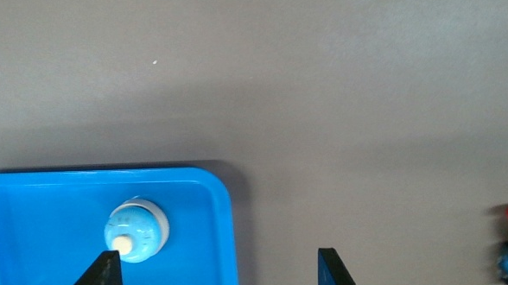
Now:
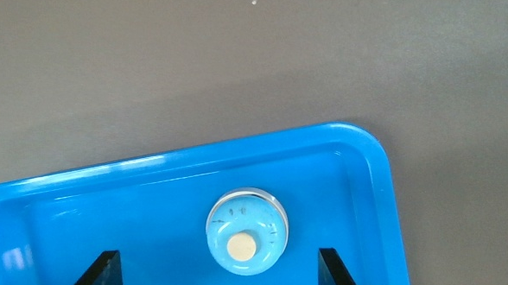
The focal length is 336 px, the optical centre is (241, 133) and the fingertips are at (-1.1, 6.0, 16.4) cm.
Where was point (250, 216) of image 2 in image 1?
[131, 225]
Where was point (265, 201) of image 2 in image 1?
[147, 213]
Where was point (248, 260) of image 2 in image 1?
[127, 254]
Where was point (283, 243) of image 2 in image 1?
[156, 244]
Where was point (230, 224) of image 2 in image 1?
[117, 228]
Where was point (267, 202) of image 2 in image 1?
[149, 214]
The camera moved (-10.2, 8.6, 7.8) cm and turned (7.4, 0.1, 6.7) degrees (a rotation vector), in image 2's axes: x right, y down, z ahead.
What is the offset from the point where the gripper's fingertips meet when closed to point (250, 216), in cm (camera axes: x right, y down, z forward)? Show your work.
Same point in image 1: (131, 225)
Lens distortion: small
Without the rotation = (131, 225) rotated by (-7.4, -0.1, -6.7) degrees = (140, 287)
Shift in x = 140 − 250 = -110 px
Pixels from centre = 140 − 241 = -101 px
Depth = (focal length × move right − pixels from centre × move ahead) / shift = (336 × (-10.2) − (-101) × 7.8) / (-110) = (-3427.2 − (-787.8)) / (-110) = -2639.4 / (-110) = 24.0 cm
Right of the camera = (x − centre x) × depth / focal length = (250 − 241) × 24.0 / 336 = 0.6 cm
Down from the camera = (y − centre y) × depth / focal length = (216 − 133) × 24.0 / 336 = 5.9 cm
Offset = (right, down, depth) − fingertips = (0.6, 5.9, 24.0) − (-1.1, 6.0, 16.4) = (1.7, -0.1, 7.6) cm
If I closed now, would that point be between the fingertips? no
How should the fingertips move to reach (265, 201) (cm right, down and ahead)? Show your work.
Same point in image 1: (147, 213)
Lens distortion: small
Without the rotation = (147, 213) rotated by (-7.4, -0.1, -6.7) degrees = (155, 272)
Shift in x = 155 − 265 = -110 px
Pixels from centre = 155 − 241 = -86 px
Depth = (focal length × move right − pixels from centre × move ahead) / shift = (336 × (-10.2) − (-86) × 7.8) / (-110) = (-3427.2 − (-670.8)) / (-110) = -2756.4 / (-110) = 25.1 cm
Right of the camera = (x − centre x) × depth / focal length = (265 − 241) × 25.1 / 336 = 1.8 cm
Down from the camera = (y − centre y) × depth / focal length = (201 − 133) × 25.1 / 336 = 5.1 cm
Offset = (right, down, depth) − fingertips = (1.8, 5.1, 25.1) − (-1.1, 6.0, 16.4) = (2.9, -0.9, 8.7) cm
If I closed now, would that point be between the fingertips? no
